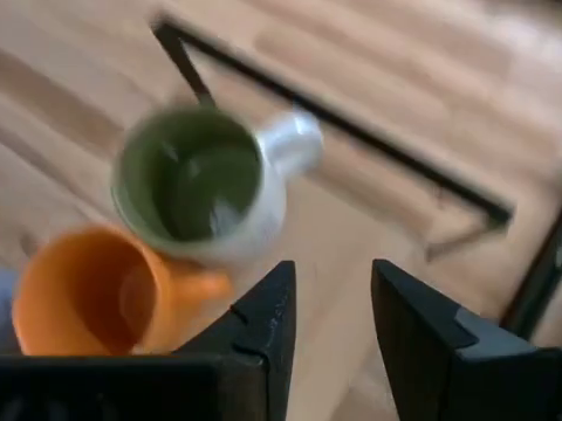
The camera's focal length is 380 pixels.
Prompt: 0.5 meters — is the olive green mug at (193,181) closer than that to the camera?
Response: yes

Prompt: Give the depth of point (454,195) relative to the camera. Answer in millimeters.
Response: 333 millimeters

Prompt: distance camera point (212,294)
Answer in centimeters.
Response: 22.8 centimeters

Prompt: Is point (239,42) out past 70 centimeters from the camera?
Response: no

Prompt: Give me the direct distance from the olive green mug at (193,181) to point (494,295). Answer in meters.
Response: 0.271 meters

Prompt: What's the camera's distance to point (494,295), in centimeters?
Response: 31.2 centimeters

